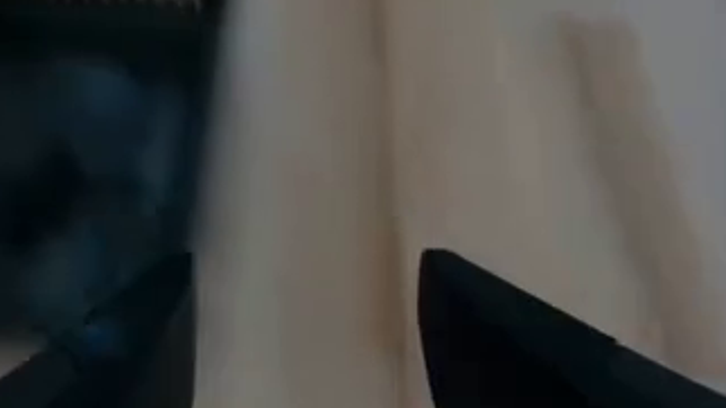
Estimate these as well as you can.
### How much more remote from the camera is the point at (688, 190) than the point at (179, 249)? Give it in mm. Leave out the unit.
55

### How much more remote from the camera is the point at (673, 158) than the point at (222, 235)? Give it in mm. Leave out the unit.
41

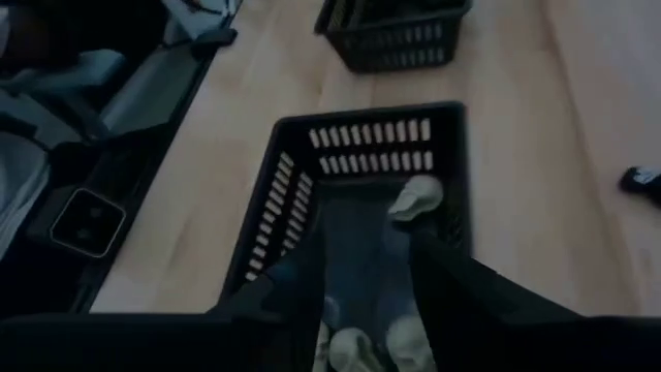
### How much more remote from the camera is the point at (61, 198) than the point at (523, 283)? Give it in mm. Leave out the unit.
66

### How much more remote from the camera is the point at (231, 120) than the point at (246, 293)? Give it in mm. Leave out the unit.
245

